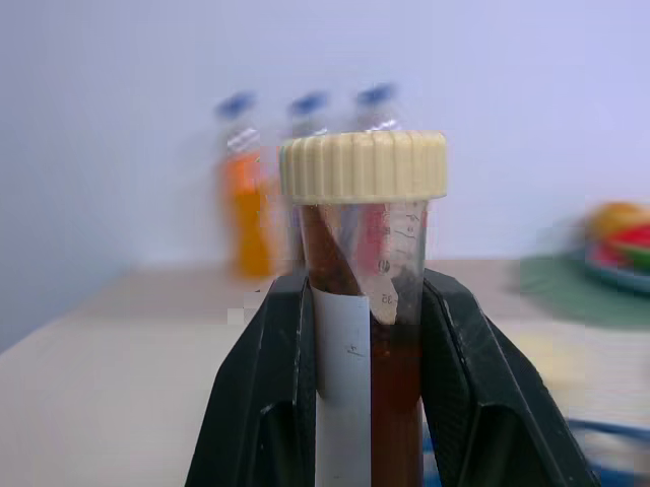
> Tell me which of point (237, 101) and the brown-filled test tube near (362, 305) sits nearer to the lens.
the brown-filled test tube near (362, 305)
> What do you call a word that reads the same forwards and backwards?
A palindrome
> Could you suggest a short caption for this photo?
A gripper holds a capped tube of dark reddish-brown contents above a table.
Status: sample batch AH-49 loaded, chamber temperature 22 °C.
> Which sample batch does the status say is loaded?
AH-49
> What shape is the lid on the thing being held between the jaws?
It is a short, round cylinder with vertical ridges around its side.
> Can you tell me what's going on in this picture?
Two black gripper jaws hold a clear tube with a cream lid and a white label, while bottles with blue caps and a plate of colorful items sit blurred on a table behind it.
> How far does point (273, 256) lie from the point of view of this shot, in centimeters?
Around 58.8 cm.
